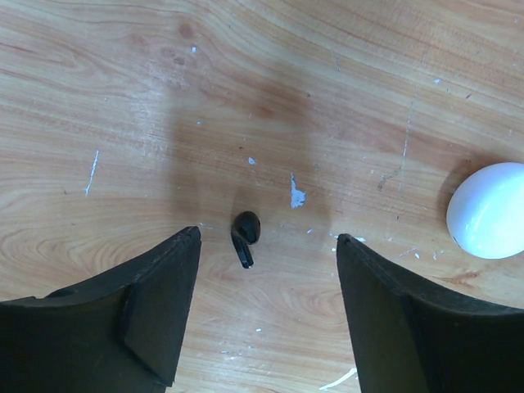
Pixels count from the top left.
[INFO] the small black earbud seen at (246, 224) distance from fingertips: 1.1 centimeters
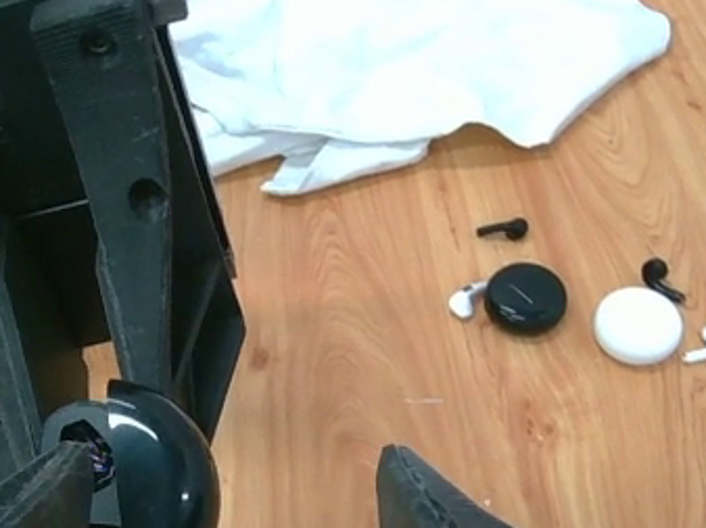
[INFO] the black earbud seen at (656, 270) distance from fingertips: 43.4 centimeters
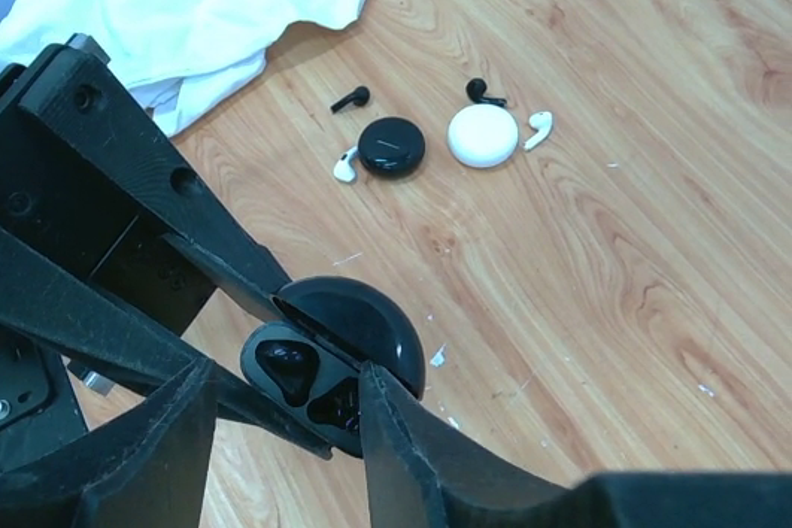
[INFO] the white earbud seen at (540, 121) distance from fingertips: 35.8 centimeters
